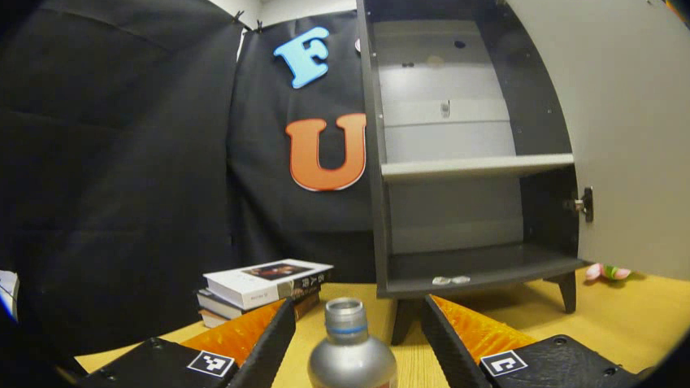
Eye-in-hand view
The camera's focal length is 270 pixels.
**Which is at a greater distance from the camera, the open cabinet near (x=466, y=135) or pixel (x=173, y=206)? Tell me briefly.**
The more distant is pixel (x=173, y=206).

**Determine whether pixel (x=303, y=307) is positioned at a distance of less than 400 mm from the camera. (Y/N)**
N

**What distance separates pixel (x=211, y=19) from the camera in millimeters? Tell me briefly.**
I'd estimate 807 mm.

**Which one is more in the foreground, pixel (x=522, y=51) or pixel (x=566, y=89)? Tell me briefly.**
Pixel (x=566, y=89) sits closer.

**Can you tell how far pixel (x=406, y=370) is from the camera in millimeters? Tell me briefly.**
The depth is 286 mm.

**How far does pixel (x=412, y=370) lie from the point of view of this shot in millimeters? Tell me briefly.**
That's 284 mm.

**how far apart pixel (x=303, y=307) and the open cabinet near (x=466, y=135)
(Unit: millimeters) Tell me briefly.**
They're about 604 mm apart.

